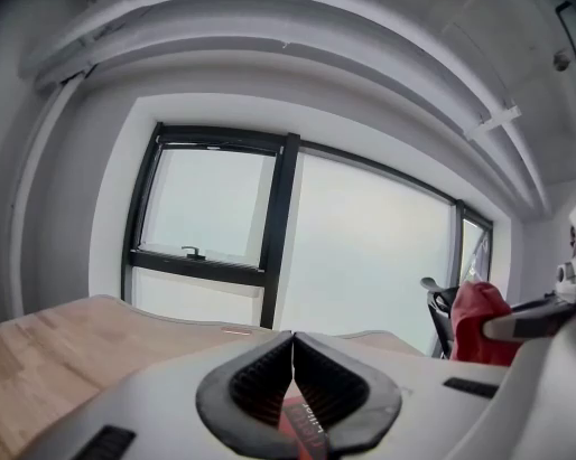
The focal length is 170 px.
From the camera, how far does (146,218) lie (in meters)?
0.91

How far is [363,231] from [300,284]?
1.855ft

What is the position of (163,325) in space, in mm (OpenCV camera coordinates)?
(-450, 328, 465)

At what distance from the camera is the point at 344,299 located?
1.03 metres

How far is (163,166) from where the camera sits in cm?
95.9

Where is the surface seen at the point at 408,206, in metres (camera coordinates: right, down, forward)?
(0.963, -0.208, 1.193)

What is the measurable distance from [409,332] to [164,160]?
226.5 cm

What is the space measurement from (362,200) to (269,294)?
88.5cm

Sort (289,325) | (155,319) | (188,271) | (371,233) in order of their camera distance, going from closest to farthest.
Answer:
(155,319), (188,271), (289,325), (371,233)

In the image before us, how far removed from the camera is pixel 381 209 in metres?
1.15

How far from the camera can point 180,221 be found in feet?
3.15

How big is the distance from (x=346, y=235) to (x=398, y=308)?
2.372ft

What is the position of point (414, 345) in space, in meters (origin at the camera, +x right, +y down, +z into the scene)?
(1.107, 0.981, 1.059)

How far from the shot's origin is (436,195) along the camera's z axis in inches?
48.01

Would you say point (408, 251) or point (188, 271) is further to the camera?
point (408, 251)

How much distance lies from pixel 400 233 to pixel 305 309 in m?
0.91

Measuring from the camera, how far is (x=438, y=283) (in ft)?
3.80

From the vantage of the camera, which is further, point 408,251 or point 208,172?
point 408,251

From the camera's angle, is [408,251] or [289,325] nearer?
[289,325]

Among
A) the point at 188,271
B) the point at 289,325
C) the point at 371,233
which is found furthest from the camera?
the point at 371,233

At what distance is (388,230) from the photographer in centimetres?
113.8

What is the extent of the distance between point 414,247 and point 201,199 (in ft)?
5.19

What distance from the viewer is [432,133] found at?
2.947 feet
